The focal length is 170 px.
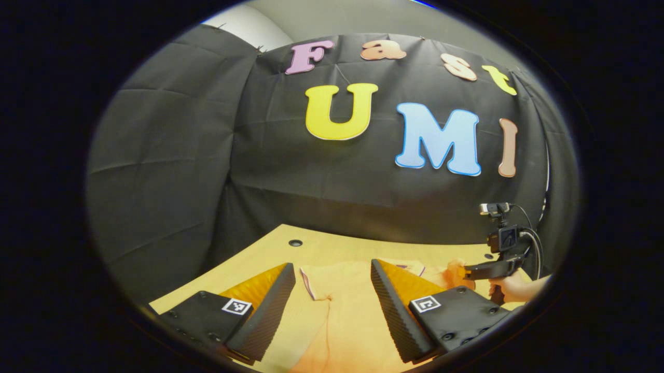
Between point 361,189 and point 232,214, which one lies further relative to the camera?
point 232,214

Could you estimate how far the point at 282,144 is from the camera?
0.79m

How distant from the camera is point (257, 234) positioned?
87.1 centimetres

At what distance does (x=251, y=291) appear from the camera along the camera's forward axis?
8.4 cm

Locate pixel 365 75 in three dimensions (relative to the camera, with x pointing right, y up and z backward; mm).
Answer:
(177, 713, -675)

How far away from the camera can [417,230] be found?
0.67 meters

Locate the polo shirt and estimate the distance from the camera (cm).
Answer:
(342, 311), 30.1 cm

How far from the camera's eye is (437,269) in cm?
45.3

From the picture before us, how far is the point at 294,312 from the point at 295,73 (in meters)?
1.26

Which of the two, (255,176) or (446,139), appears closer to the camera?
(446,139)

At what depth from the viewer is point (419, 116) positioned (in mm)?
601

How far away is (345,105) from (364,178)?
16.44 inches

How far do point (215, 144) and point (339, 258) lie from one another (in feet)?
3.27

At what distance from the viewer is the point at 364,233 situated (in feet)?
2.39

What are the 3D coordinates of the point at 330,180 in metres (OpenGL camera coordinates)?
(-0.009, 0.055, -0.736)

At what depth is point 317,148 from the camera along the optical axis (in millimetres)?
744

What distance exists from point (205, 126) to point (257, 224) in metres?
0.76

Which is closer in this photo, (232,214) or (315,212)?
(315,212)
